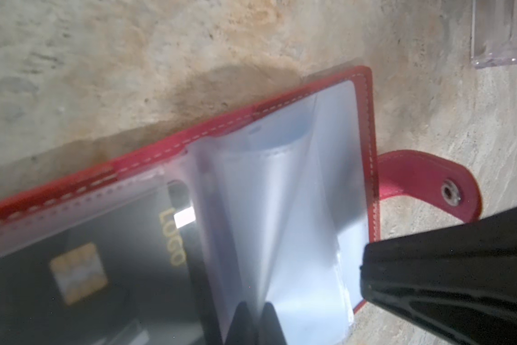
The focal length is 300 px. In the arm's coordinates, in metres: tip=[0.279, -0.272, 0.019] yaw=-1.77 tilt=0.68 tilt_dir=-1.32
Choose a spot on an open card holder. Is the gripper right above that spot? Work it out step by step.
Open card holder: at (284, 211)
Where the gripper would land: (238, 303)
Gap right in the image: about 0.014 m
Gap up in the image: about 0.028 m
Image right, in the arm's axes = (cos(yaw), sin(yaw)) = (cos(-1.77), sin(-1.77)) = (-0.198, -0.980)
Image up, in the arm's axes = (-sin(yaw), cos(yaw)) = (0.980, -0.198)
Move = gap right * image right + gap up * image up = 0.014 * (-0.198, -0.980) + 0.028 * (0.980, -0.198) = (0.025, -0.019) m
Target = tip + move = (0.279, -0.272) + (0.025, -0.019) = (0.304, -0.291) m
Distance to move = sqrt(0.025^2 + (-0.019)^2) = 0.031 m
Lined up (within 0.02 m)? 0.031 >= 0.02, so no
